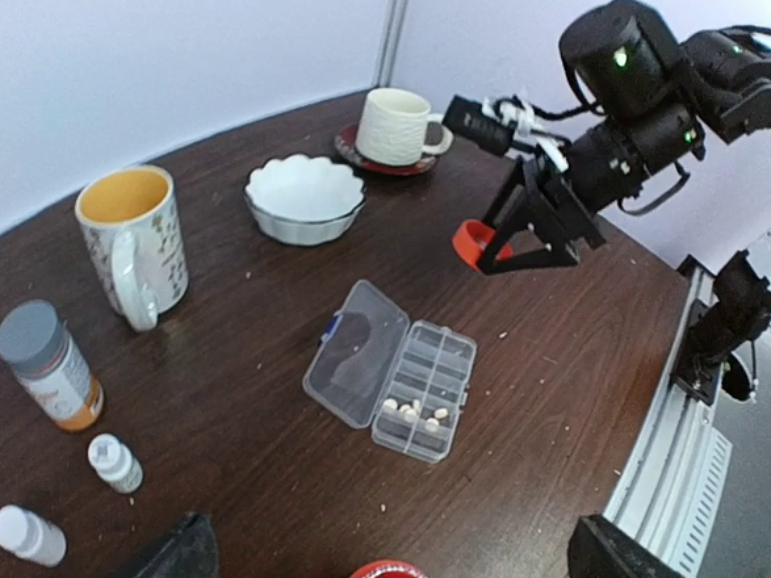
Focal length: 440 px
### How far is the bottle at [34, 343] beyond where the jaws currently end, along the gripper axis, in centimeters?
13.5

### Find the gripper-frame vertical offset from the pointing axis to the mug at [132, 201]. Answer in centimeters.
up by 3.9

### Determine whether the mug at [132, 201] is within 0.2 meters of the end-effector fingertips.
no

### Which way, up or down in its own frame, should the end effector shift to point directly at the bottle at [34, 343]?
down

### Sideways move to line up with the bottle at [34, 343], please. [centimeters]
left by 23.8

